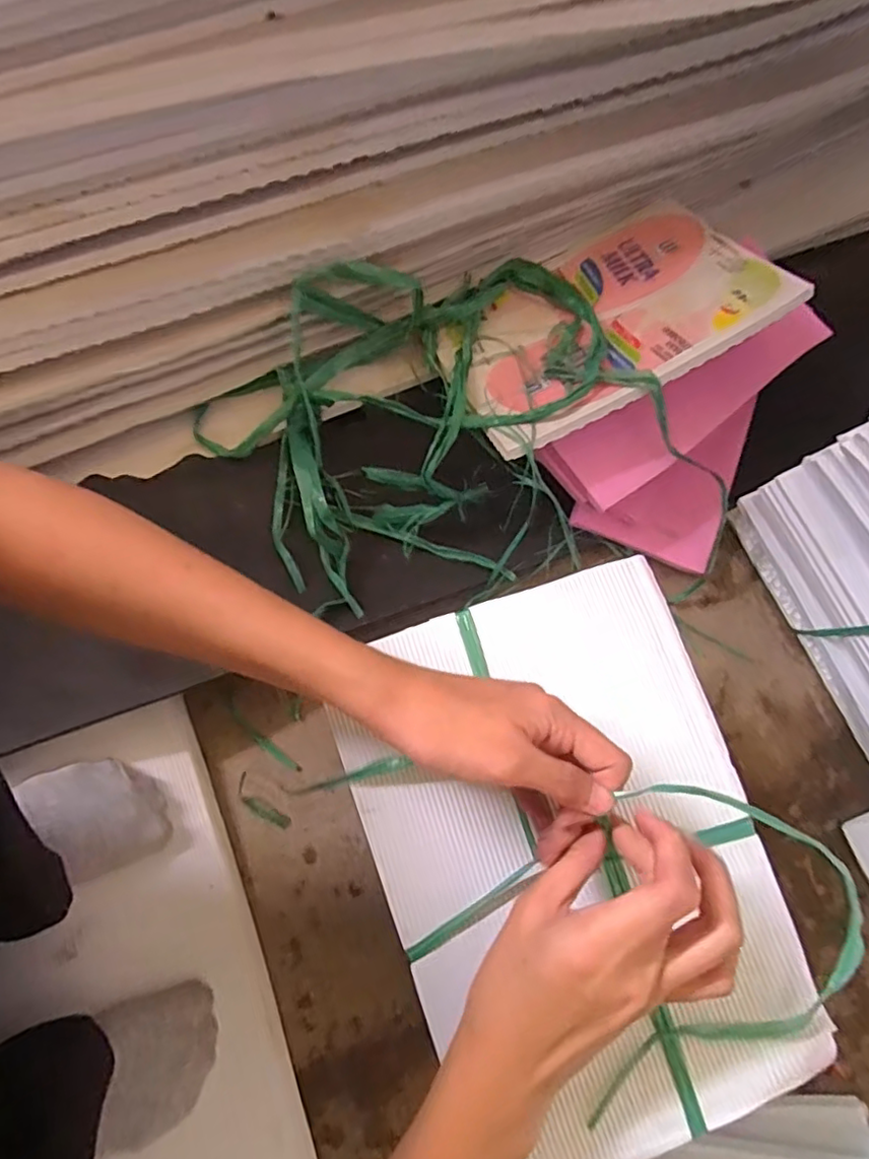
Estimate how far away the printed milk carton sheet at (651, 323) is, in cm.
55.3
